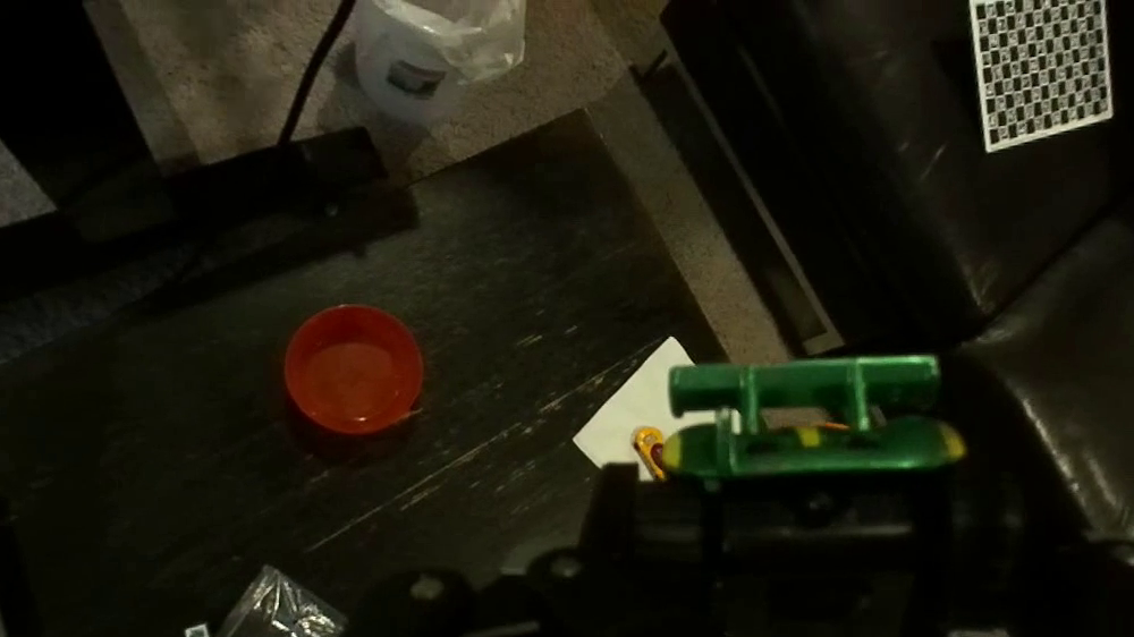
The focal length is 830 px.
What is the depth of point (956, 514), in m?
0.140
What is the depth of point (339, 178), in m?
1.135
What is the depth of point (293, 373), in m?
0.767
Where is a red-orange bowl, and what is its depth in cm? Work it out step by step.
Location: (353, 370)
Edges: (284, 370), (424, 370)
Span in the image = 424 - 284 = 140 px
Actual span: about 12.5 cm
Distance = focal length * actual span / span in the image = 830 * 12.5 / 140 = 74.1 cm
